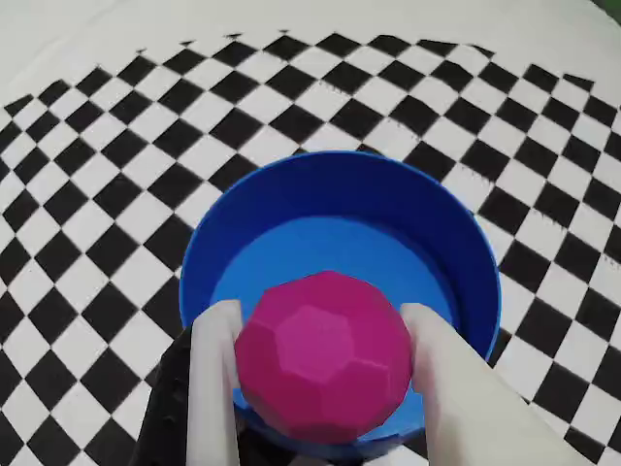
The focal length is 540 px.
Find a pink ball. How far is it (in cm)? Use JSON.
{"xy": [322, 347], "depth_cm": 9.8}
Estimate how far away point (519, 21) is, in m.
0.305
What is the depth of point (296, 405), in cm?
9.7
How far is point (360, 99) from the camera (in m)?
0.254
